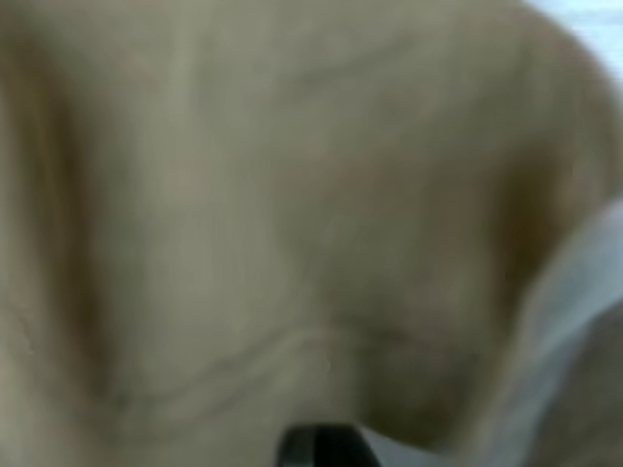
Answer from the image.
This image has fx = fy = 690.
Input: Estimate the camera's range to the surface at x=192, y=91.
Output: 8.7 cm
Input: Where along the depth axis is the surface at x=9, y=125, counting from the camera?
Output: 7.9 cm
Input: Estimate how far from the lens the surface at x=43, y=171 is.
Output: 8.2 cm
